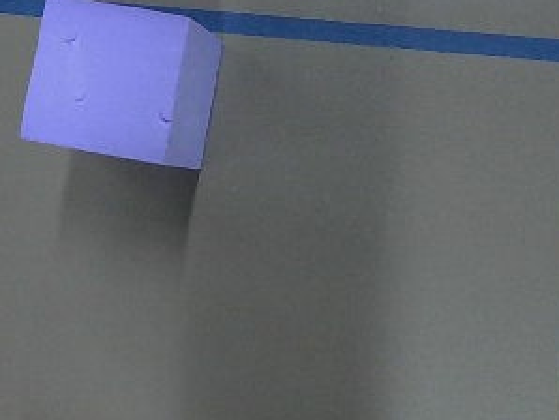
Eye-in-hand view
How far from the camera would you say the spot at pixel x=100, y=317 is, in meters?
0.409 m
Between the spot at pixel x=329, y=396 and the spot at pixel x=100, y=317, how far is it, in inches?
4.4 in
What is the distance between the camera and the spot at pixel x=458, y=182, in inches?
15.1 in
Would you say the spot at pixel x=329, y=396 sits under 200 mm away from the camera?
No
